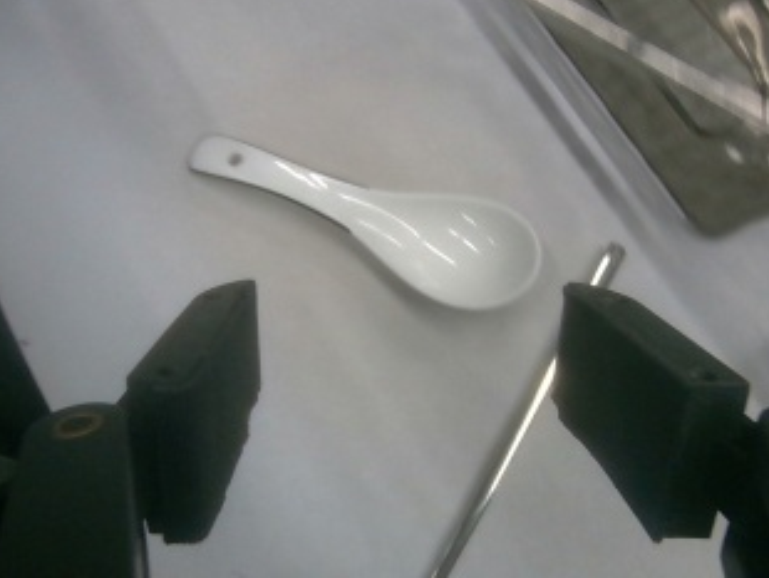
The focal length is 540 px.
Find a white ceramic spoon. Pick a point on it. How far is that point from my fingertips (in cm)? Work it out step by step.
Where the fingertips would meet: at (401, 312), depth ~ 11.2 cm
White ceramic spoon: at (405, 224), depth ~ 19.7 cm
Ahead = object depth - fingertip depth = 19.7 - 11.2 = 8.5 cm
Right of the fingertips ~ 0.8 cm
Down from the fingertips ~ -2.7 cm
Straight-line distance = sqrt(ahead**2 + right**2 + down**2) = sqrt(8.5**2 + 0.8**2 + (-2.7)**2) = 9.0 cm
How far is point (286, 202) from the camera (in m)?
0.21
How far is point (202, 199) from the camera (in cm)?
20.6
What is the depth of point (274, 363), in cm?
19.4
